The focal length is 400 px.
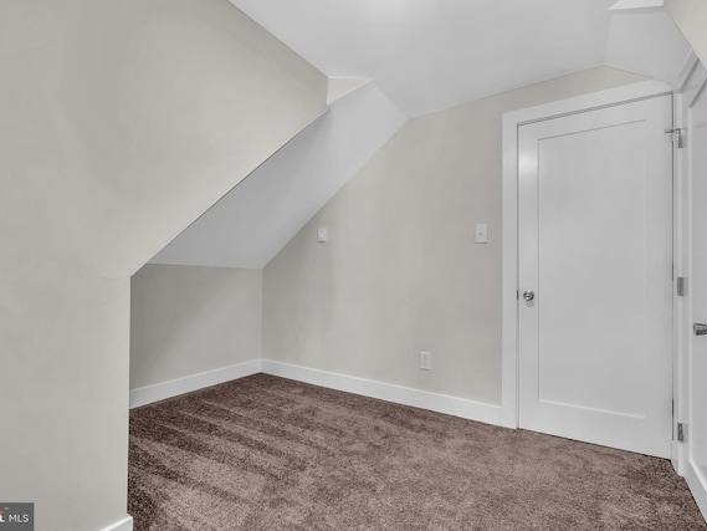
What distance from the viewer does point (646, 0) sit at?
5.51 ft

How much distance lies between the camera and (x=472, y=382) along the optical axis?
106 inches

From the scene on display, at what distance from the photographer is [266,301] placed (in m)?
3.80

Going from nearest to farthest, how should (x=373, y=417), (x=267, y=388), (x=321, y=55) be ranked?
(x=321, y=55)
(x=373, y=417)
(x=267, y=388)

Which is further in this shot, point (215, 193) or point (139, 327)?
point (139, 327)

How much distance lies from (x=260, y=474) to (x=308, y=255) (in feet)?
6.36

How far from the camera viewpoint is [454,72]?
2.41 meters

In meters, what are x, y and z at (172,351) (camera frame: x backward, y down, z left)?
(-3.08, 0.66, 1.40)

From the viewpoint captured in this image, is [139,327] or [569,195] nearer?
[569,195]

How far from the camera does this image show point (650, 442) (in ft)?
7.04

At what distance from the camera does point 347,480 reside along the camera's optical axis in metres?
1.87

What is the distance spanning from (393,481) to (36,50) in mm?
2099

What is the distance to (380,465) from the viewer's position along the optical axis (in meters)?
2.03

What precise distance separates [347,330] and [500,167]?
1.66m

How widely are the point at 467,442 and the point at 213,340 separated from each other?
216 cm

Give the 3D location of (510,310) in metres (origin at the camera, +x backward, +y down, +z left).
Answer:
(-2.53, 0.28, -0.97)

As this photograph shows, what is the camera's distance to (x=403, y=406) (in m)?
2.93

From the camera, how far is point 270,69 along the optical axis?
1921 mm

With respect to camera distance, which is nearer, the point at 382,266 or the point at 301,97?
the point at 301,97

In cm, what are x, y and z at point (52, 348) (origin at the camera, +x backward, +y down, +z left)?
(-124, 26, 94)

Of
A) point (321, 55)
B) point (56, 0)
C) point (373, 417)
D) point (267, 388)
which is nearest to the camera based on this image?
point (56, 0)

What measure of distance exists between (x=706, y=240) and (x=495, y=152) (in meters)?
1.23

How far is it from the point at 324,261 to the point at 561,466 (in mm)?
2153
